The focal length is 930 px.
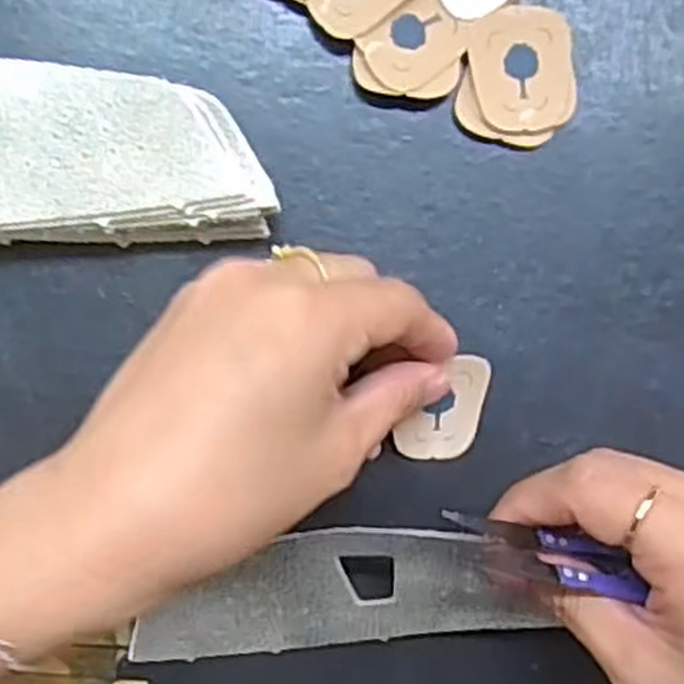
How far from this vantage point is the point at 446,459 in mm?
317

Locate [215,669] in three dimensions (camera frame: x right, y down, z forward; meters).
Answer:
(-0.043, 0.112, 0.313)

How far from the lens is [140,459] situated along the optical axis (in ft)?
0.75

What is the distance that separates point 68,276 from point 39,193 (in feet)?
0.11

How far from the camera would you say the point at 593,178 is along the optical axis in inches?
12.55

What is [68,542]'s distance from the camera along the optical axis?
227mm

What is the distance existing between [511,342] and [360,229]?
6.4 cm

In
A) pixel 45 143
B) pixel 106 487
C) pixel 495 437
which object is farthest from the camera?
pixel 495 437

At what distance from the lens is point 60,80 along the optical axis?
28.9 centimetres

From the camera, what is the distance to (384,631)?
30.8 cm

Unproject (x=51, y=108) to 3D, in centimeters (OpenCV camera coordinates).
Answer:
(-8.8, -7.0, 28.9)

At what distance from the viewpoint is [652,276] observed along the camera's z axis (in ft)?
1.06

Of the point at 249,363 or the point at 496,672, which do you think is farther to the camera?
the point at 496,672

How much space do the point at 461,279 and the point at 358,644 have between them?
13.0 cm

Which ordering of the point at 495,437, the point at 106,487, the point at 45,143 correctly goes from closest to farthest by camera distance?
1. the point at 106,487
2. the point at 45,143
3. the point at 495,437

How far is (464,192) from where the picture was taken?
31.9cm

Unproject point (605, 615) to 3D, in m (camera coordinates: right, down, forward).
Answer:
(0.076, 0.079, 0.261)

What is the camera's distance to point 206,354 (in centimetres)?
23.5

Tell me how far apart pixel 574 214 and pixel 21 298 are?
0.19m

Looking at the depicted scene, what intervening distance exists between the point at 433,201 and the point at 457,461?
0.292 feet

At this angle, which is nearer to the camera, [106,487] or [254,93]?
[106,487]

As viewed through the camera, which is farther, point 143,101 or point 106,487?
point 143,101

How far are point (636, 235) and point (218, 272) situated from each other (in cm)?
15.3
